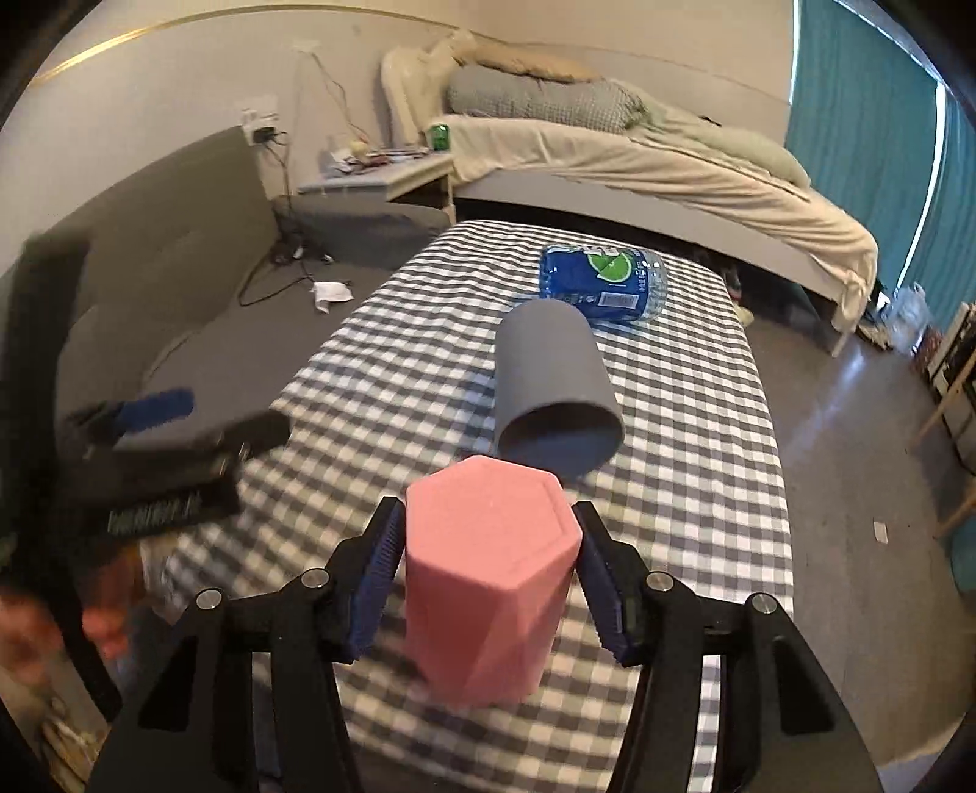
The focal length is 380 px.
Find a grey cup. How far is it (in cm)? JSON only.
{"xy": [554, 390], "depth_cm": 17.8}
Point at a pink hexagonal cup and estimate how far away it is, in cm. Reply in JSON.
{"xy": [488, 579], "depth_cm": 8.4}
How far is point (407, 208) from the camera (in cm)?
76.0
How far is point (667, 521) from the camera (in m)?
0.200
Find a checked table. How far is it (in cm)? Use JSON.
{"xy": [700, 487], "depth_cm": 21.5}
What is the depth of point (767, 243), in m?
1.009
